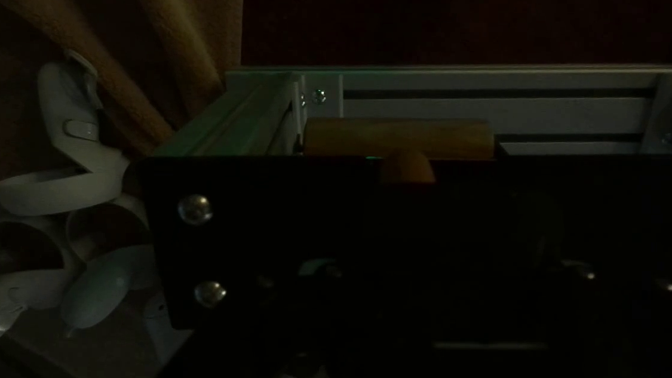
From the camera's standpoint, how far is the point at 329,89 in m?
0.371

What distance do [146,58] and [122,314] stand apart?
0.294m

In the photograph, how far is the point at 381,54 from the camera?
0.402 m

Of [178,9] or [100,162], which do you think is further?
[100,162]

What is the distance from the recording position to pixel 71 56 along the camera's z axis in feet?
1.209

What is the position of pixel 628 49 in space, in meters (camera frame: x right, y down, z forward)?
(0.267, -0.128, 0.396)

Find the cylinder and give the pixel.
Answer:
(398,137)

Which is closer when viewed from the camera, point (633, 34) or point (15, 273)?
point (633, 34)

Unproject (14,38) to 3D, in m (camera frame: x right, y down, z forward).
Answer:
(-0.272, -0.128, 0.385)

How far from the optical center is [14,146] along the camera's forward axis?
0.429 m

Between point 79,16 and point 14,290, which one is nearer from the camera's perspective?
point 79,16

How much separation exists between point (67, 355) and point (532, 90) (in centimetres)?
59.4

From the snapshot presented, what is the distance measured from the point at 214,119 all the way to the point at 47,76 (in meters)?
0.246

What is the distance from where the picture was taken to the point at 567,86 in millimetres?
372

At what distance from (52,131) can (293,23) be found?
0.232 metres

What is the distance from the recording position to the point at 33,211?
364mm

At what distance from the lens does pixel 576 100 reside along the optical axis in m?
0.374

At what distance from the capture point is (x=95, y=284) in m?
0.387
